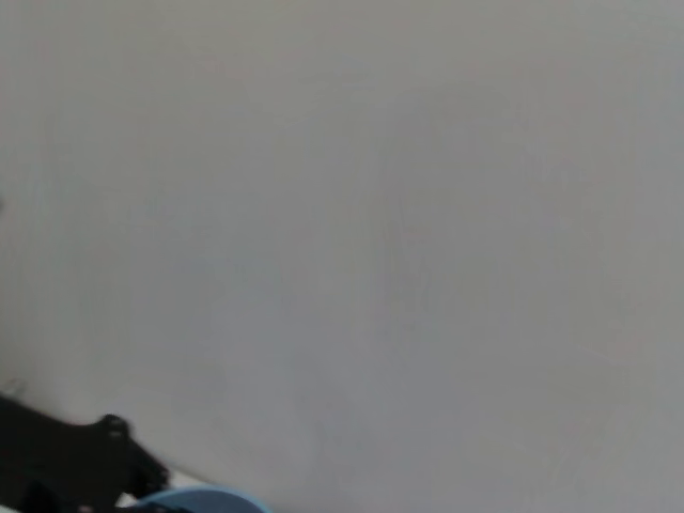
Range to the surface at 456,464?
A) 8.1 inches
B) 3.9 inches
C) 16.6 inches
C
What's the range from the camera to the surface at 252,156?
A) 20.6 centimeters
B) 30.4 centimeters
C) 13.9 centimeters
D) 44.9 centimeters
D
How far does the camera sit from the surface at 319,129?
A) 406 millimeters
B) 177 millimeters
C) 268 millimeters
A
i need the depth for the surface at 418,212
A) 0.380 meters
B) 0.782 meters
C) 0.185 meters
A
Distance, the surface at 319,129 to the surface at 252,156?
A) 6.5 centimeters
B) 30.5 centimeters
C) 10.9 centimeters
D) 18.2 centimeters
A
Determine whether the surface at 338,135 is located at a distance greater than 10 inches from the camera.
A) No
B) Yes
B
